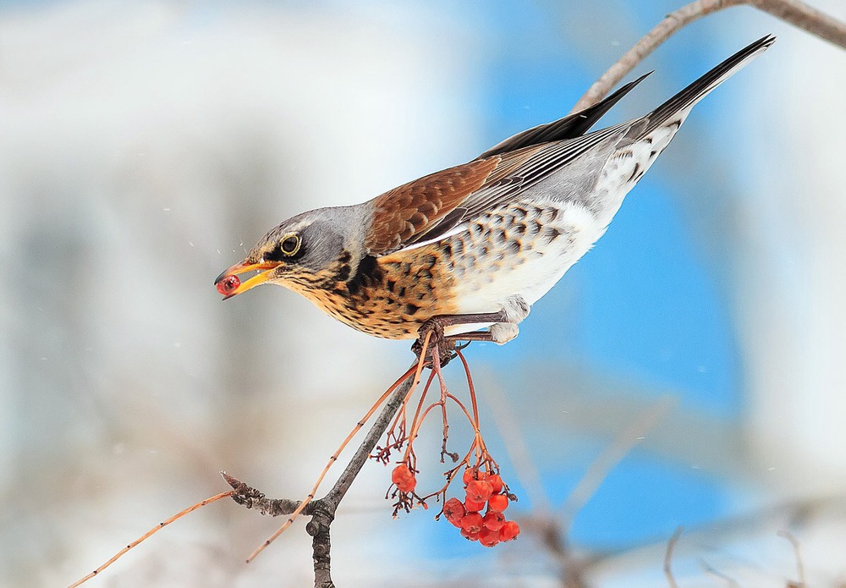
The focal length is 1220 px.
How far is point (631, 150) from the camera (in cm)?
54.8
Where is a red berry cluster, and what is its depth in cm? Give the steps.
Position in the image: (475, 506)
Endpoints: (466, 469), (495, 544)
Apparent size = √((495 - 466)² + (544 - 469)²) = 80 px
Actual size ≈ 3.1 cm
Depth = focal length × actual size / apparent size = 1220 × 3.1 / 80 = 47.3 cm
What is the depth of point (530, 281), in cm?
52.5
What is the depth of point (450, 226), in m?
0.52
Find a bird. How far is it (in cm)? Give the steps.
Position in the image: (473, 225)
Endpoints: (223, 297), (773, 39)
Apparent size = √((773 - 223)² + (297 - 39)²) = 608 px
Actual size ≈ 25.9 cm
Depth = focal length × actual size / apparent size = 1220 × 25.9 / 608 = 52.0 cm
